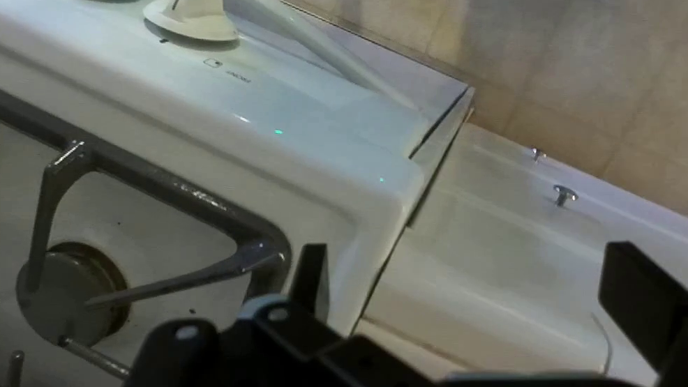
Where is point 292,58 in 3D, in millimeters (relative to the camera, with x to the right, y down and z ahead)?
(-38, -99, 380)

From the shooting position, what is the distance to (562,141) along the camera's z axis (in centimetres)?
111.9

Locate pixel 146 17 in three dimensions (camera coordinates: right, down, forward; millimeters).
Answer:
(-119, -107, 318)

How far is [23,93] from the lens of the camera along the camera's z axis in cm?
29.4

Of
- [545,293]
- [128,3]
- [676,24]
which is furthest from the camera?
[676,24]

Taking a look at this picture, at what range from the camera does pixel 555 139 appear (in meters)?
1.121

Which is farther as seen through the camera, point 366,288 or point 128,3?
point 128,3

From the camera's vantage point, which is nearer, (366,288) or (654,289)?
(654,289)

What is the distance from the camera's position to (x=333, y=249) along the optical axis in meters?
0.269

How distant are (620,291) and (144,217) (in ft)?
0.893

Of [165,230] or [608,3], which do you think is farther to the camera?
[608,3]

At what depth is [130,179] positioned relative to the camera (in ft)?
0.942

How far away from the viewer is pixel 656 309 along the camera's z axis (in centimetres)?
12.6

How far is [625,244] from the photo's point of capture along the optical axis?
0.146 metres

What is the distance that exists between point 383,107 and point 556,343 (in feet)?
0.639

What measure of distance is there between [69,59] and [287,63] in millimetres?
138

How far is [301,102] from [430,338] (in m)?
0.157

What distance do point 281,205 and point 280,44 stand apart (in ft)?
0.641

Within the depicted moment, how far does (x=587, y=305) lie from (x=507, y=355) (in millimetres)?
68

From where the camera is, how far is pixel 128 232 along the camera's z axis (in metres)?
0.331

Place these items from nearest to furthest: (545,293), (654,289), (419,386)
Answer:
1. (419,386)
2. (654,289)
3. (545,293)

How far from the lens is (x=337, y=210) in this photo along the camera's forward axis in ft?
0.862

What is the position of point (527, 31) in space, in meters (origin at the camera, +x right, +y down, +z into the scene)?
(0.398, -0.350, 1.090)
